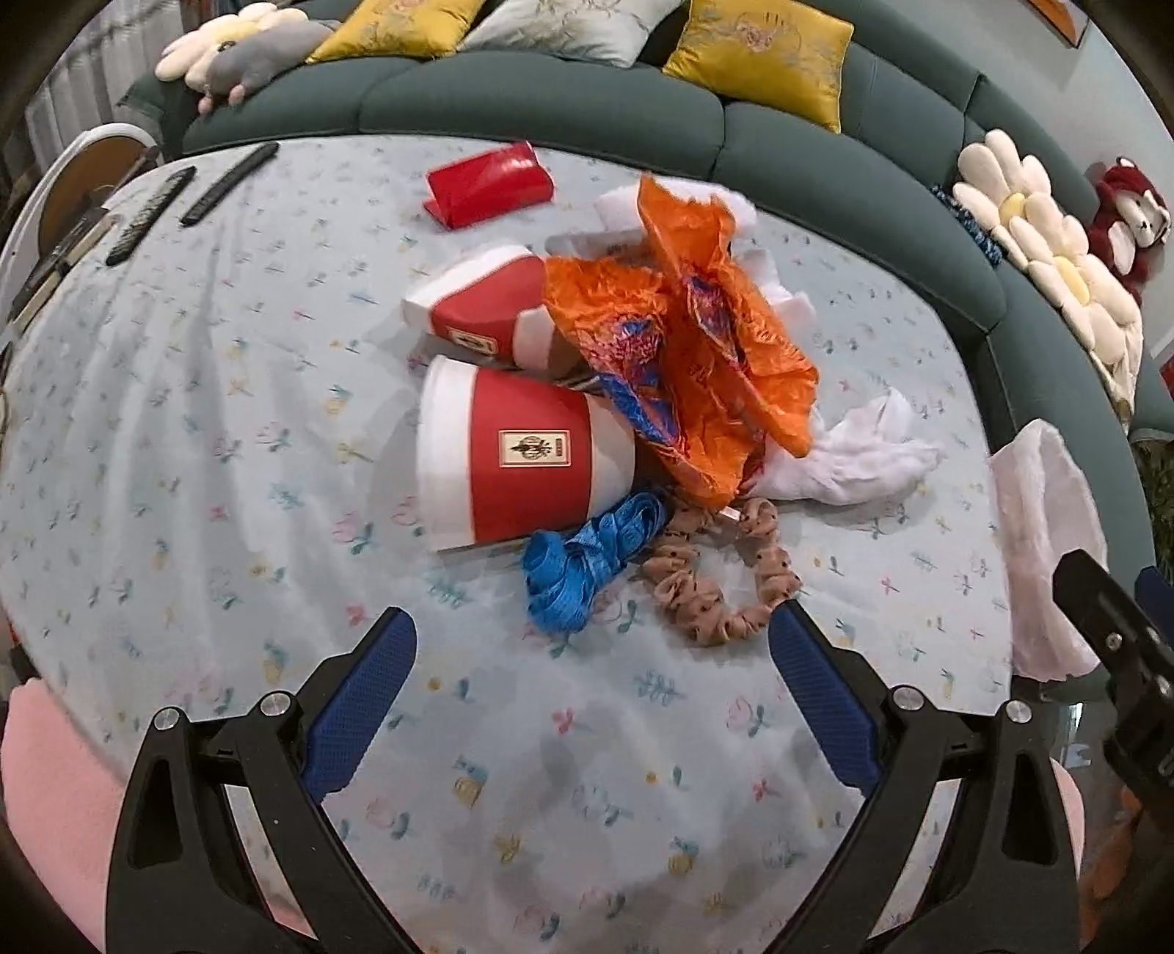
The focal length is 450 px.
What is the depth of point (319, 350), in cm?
22.2
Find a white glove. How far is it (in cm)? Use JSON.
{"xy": [852, 456], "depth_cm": 22.2}
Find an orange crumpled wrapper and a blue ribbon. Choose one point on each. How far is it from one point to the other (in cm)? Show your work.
Orange crumpled wrapper: at (698, 368), depth ≈ 20.2 cm
Blue ribbon: at (580, 566), depth ≈ 18.1 cm
Gap in the image plane ≈ 10.2 cm
Depth gap = 20.2 − 18.1 = 2.1 cm
Straight-line distance = √(gap in the image plane² + depth gap²) = √(10.2² + 2.1²) = 10.4 cm
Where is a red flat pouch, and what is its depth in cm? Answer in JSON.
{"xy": [489, 184], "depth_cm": 27.7}
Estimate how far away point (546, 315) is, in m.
0.199
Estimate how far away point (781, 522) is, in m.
0.219
